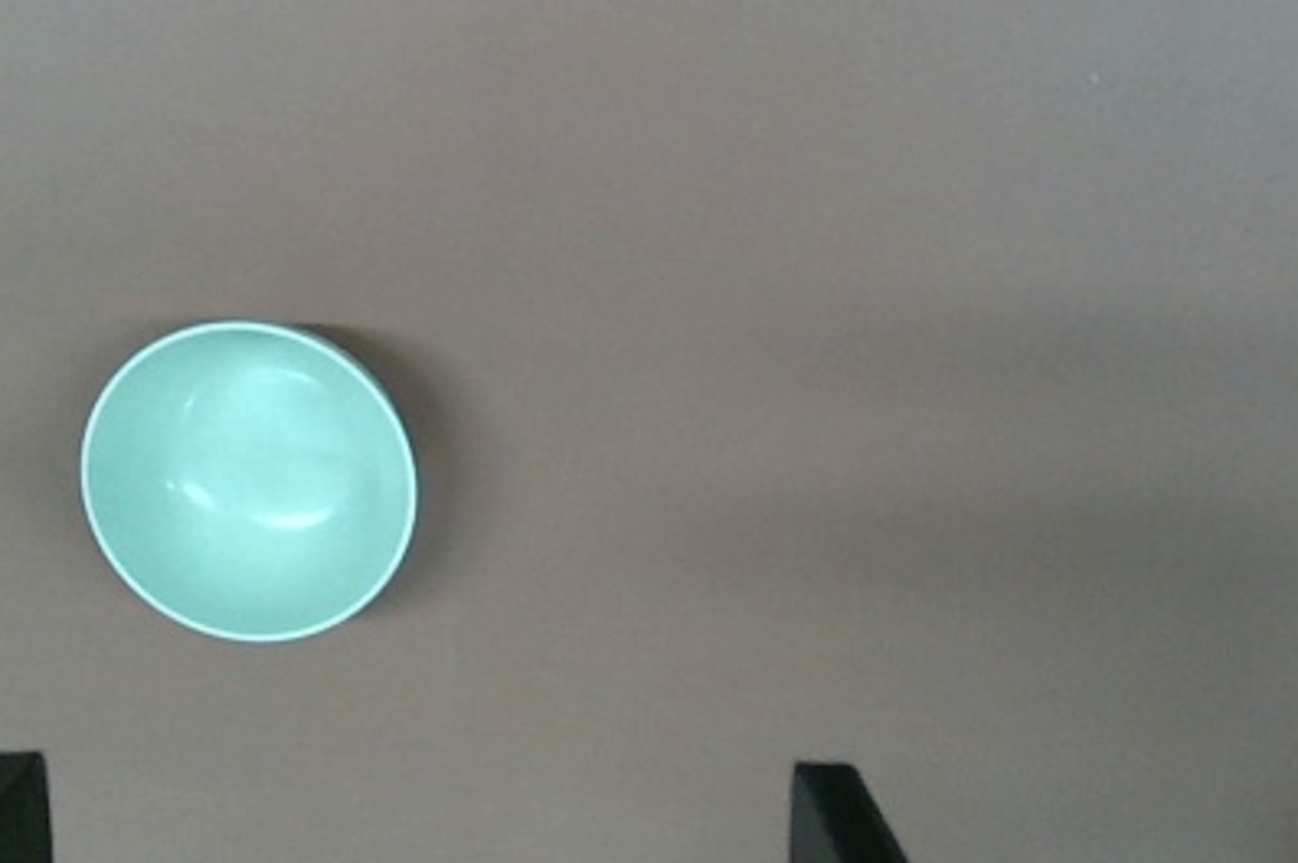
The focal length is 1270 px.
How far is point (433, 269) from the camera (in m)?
0.533
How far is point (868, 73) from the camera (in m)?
0.503
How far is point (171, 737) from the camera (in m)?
0.592
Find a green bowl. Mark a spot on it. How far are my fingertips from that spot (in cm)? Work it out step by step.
Where the fingertips would meet: at (431, 789), depth ≈ 16.4 cm
Green bowl: at (250, 482), depth ≈ 55.6 cm
Ahead = object depth − fingertip depth = 55.6 − 16.4 = 39.2 cm
Right of the fingertips ≈ -10.6 cm
Down from the fingertips ≈ 0.8 cm
Distance = √(ahead² + right² + down²) = √(39.2² + (-10.6)² + 0.8²) = 40.6 cm
